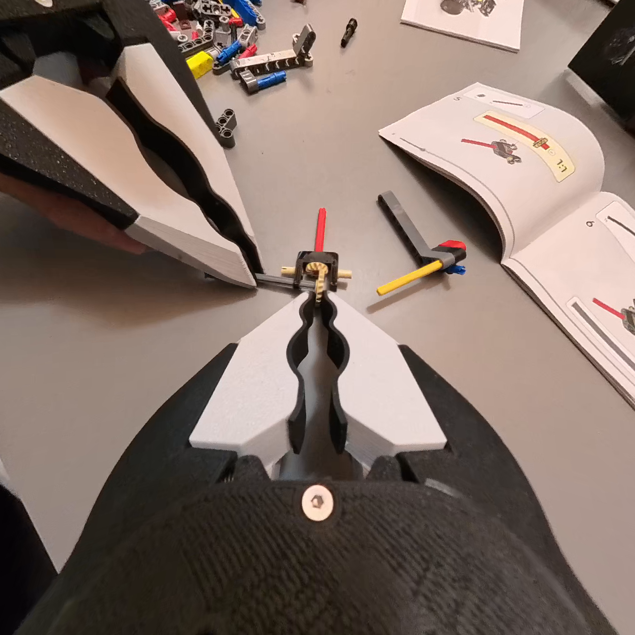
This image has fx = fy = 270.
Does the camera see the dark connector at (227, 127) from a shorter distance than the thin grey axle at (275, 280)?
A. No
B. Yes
A
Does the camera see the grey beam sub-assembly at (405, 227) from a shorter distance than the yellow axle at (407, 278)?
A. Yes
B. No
B
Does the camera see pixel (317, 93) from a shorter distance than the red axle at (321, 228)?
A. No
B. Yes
A
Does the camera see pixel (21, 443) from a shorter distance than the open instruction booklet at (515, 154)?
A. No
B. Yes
B
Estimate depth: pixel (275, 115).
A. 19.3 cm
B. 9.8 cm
A
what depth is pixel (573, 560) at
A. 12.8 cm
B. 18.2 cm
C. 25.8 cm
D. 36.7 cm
A
